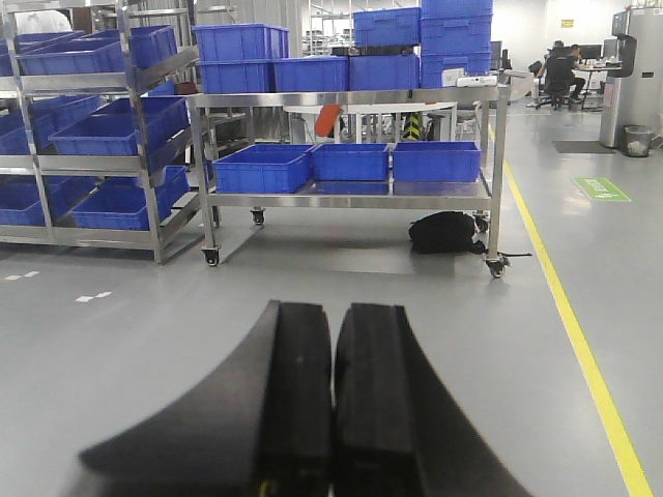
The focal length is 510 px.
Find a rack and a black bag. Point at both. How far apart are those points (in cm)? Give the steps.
Rack: pixel (133, 81), depth ~ 233.1 cm
Black bag: pixel (447, 233), depth ~ 255.8 cm
Difference in the image plane ~ 162.8 cm
Depth difference = 255.8 - 233.1 = 22.7 cm
Total distance = sqrt(difference in the image plane**2 + depth difference**2) = sqrt(162.8**2 + 22.7**2) = 164.4 cm
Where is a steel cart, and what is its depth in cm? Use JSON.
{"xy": [352, 100], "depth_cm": 223.5}
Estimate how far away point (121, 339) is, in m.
1.909
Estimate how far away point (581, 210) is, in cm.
314.9
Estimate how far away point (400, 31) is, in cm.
232.6
